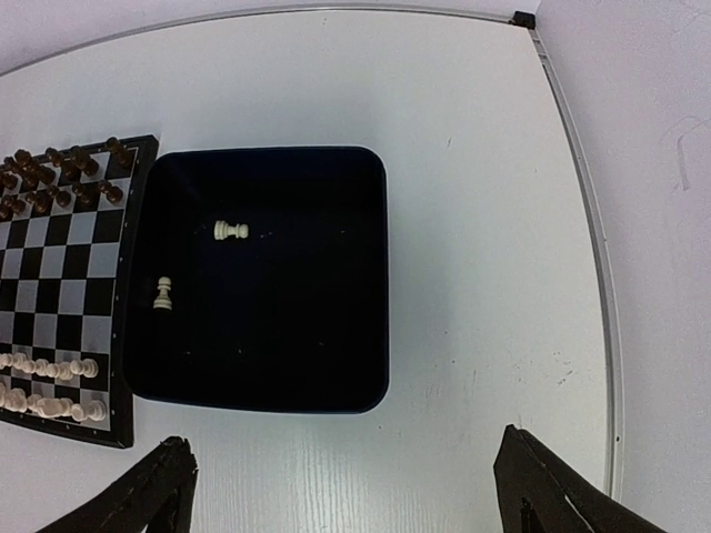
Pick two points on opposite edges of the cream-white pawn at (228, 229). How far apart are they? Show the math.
Real span ≈ 2.7 cm
Edge pixels: (214, 229), (248, 229)
Span in pixels = 248 − 214 = 34 px
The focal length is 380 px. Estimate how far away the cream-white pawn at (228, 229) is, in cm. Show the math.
Depth = focal length × real span ÷ span in pixels = 380 × 2.7 ÷ 34 = 30.2 cm
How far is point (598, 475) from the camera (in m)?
0.257
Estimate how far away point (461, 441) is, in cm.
26.9
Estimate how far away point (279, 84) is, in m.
0.352
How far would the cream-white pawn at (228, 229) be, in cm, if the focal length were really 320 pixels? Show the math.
Depth = focal length × real span ÷ span in pixels = 320 × 2.7 ÷ 34 = 25.4 cm
